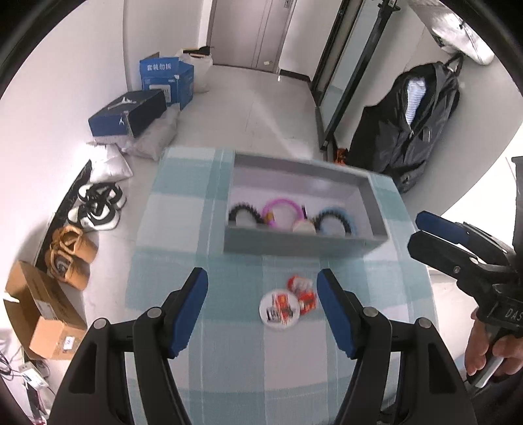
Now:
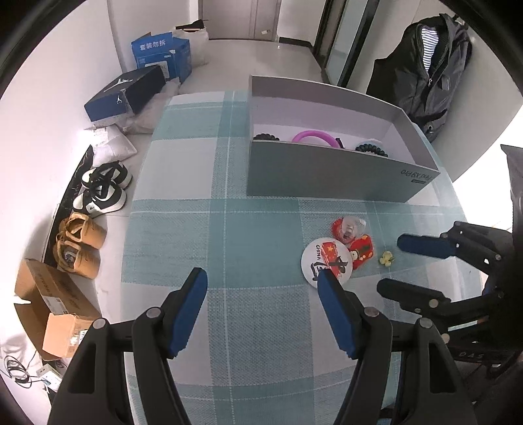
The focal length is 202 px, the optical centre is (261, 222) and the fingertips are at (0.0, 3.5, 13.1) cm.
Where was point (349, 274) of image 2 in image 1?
[296, 319]
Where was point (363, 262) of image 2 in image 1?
[308, 311]
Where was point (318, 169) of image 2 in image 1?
[278, 243]
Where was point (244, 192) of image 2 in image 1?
[221, 250]
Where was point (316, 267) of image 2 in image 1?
[270, 312]
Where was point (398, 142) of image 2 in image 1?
[359, 206]
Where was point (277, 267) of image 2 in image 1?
[242, 309]
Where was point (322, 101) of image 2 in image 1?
[294, 172]
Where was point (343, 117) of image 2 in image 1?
[312, 184]
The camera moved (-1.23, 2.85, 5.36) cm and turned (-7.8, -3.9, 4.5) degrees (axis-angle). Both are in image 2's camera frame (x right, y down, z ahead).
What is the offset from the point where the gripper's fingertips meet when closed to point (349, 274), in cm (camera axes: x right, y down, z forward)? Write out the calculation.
Match in image 1: (296, 319)
Lens distortion: small
Corrected for the turn = (296, 319) rotated by (7.8, 3.9, -4.5) degrees = (314, 285)
Disparity in x = 314 - 349 = -35 px
Pixels from centre = 314 - 261 = 53 px
Depth = (focal length × move right - pixels from centre × move ahead) / disparity = (202 × (-1.23) - 53 × 5.36) / (-35) = (-248.46 - 284.08) / (-35) = -532.54 / (-35) = 15.2 cm
Right of the camera ≈ 7.3 cm
Down from the camera ≈ 4.2 cm
From the fingertips = (right, down, depth) - fingertips = (7.3, 4.2, 15.2) - (0.0, 3.5, 13.1) = (7.3, 0.7, 2.1) cm
Would closing now pinch that exact spot? no
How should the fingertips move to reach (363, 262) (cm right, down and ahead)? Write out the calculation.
Match in image 1: (308, 311)
Lens distortion: too large to triangulate
Depth by eye ≈ 14.1 cm
Right of the camera ≈ 8.0 cm
Down from the camera ≈ 3.0 cm
From the fingertips = (right, down, depth) - fingertips = (8.0, 3.0, 14.1) - (0.0, 3.5, 13.1) = (8.0, -0.5, 1.0) cm
Would closing now pinch that exact spot? no
